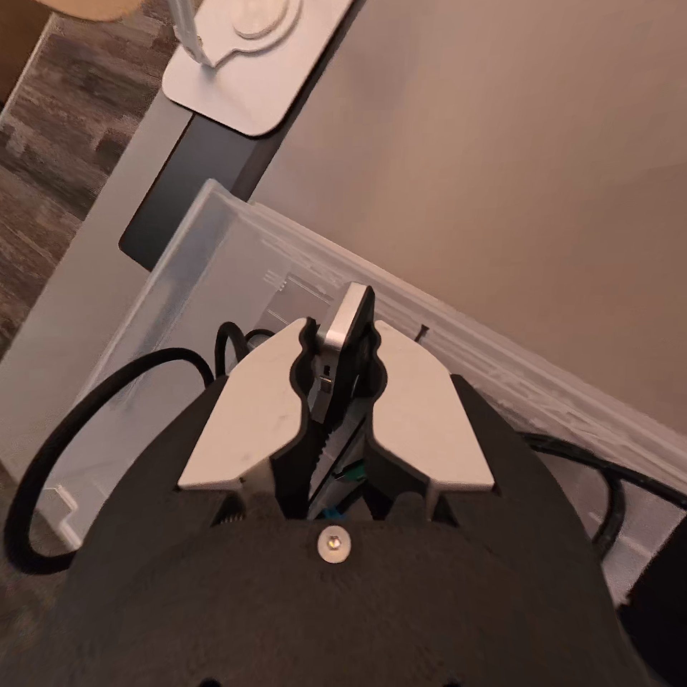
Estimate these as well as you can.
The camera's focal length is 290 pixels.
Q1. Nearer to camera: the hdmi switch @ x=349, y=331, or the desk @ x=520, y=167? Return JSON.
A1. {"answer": "hdmi switch"}

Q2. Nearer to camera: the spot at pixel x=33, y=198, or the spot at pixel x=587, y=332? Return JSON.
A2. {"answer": "spot at pixel x=587, y=332"}

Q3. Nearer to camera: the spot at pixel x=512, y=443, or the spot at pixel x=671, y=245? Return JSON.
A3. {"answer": "spot at pixel x=512, y=443"}

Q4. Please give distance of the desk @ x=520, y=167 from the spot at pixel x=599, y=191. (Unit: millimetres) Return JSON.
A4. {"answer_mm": 56}

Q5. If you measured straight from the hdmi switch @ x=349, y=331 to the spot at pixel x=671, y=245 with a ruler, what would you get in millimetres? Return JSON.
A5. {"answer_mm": 235}

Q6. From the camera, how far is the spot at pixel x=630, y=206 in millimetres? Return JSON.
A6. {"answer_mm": 199}

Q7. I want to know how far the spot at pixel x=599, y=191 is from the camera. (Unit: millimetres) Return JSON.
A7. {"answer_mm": 205}

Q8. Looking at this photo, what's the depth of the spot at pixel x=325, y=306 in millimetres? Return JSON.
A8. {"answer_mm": 246}

